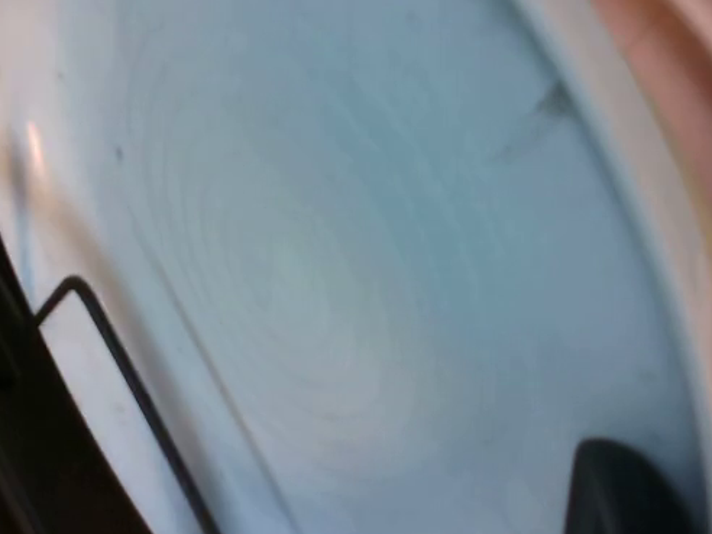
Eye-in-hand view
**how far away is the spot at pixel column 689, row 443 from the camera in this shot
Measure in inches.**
4in.

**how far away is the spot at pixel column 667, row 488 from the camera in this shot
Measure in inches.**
4in.

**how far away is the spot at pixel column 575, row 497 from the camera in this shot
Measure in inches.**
4in.

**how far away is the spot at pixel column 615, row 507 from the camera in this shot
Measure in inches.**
4in.

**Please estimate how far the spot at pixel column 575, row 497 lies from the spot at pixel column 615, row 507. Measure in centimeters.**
2cm.

